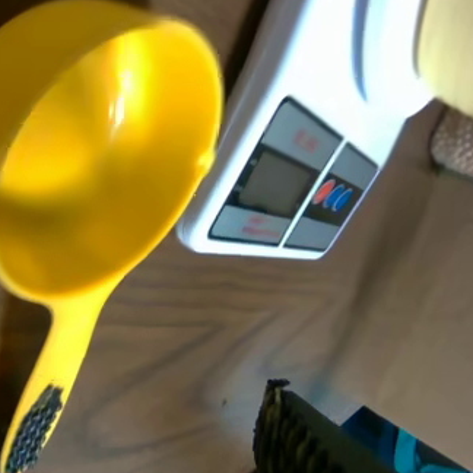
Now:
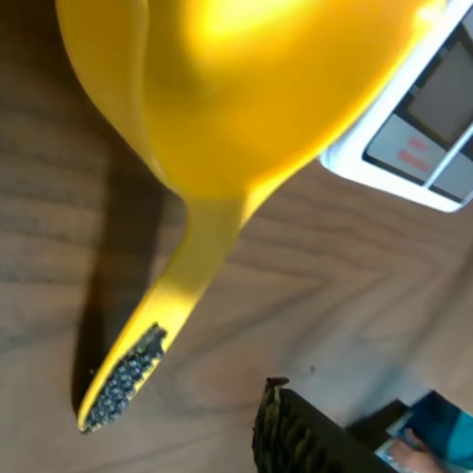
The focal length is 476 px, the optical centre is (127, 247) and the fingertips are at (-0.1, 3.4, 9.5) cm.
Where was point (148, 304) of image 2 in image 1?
[39, 371]
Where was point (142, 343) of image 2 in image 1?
[42, 401]
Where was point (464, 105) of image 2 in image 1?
[291, 188]
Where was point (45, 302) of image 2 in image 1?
out of view
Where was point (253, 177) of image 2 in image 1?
[99, 277]
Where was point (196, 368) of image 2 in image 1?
[106, 414]
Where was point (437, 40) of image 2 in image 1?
[243, 156]
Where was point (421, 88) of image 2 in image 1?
[243, 186]
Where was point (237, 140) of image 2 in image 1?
[84, 250]
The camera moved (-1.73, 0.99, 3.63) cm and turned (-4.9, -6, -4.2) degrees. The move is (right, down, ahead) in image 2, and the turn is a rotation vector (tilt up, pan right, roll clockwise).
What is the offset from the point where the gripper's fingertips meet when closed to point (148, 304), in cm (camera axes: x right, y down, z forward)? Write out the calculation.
Same point in image 1: (39, 371)
Lens distortion: small
Without the rotation = (39, 371) rotated by (4.9, 6, 4.2) degrees = (84, 322)
Parallax in x = 84 - 148 = -64 px
Pixels from centre = 84 - 127 = -43 px
Depth = (focal length × move right - pixels from centre × move ahead) / parallax = (476 × (-1.73) - (-43) × 3.63) / (-64) = (-823.48 - (-156.09)) / (-64) = -667.39 / (-64) = 10.4 cm
Right of the camera = (x - centre x) × depth / focal length = (148 - 127) × 10.4 / 476 = 0.5 cm
Down from the camera = (y - centre y) × depth / focal length = (304 - 247) × 10.4 / 476 = 1.2 cm
Offset = (right, down, depth) - fingertips = (0.5, 1.2, 10.4) - (-0.1, 3.4, 9.5) = (0.6, -2.2, 0.9) cm
Would the fingertips close on that exact spot? no
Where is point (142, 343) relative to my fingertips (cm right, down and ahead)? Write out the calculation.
Same point in image 1: (42, 401)
Lens distortion: small
Without the rotation = (42, 401) rotated by (4.9, 6, 4.2) degrees = (85, 351)
Parallax in x = 85 - 142 = -57 px
Pixels from centre = 85 - 127 = -42 px
Depth = (focal length × move right - pixels from centre × move ahead) / parallax = (476 × (-1.73) - (-42) × 3.63) / (-57) = (-823.48 - (-152.46)) / (-57) = -671.02 / (-57) = 11.8 cm
Right of the camera = (x - centre x) × depth / focal length = (142 - 127) × 11.8 / 476 = 0.4 cm
Down from the camera = (y - centre y) × depth / focal length = (343 - 247) × 11.8 / 476 = 2.4 cm
Offset = (right, down, depth) - fingertips = (0.4, 2.4, 11.8) - (-0.1, 3.4, 9.5) = (0.5, -1.0, 2.3) cm
Would the fingertips close on that exact spot? no
